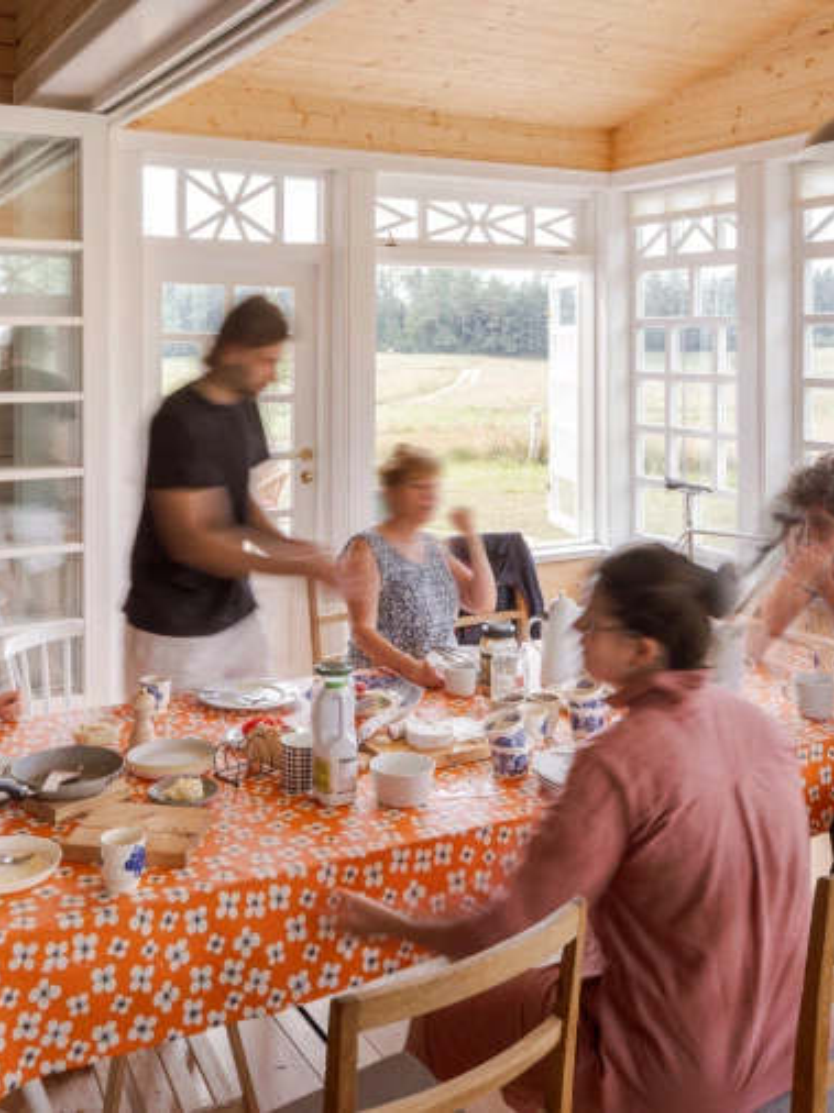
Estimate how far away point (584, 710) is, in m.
2.588
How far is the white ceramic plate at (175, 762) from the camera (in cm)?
235.0
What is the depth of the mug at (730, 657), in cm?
285.7
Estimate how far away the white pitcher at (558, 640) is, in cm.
294.1
